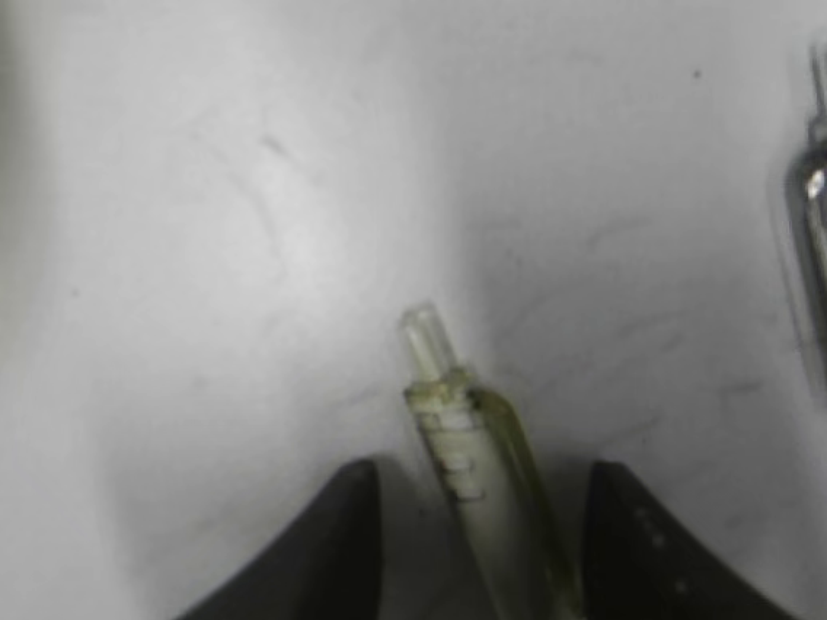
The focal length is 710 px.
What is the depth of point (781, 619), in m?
0.074
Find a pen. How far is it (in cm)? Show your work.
Position in the image: (488, 501)
Endpoints: (453, 505), (536, 469)
Size in pixels = √((536 - 453)² + (505 - 469)²) = 90 px
Physical size ≈ 1.5 cm
Depth = focal length · physical size / size in pixels = 710 · 1.5 / 90 = 11.8 cm
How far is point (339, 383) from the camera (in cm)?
12.1
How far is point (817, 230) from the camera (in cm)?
11.5
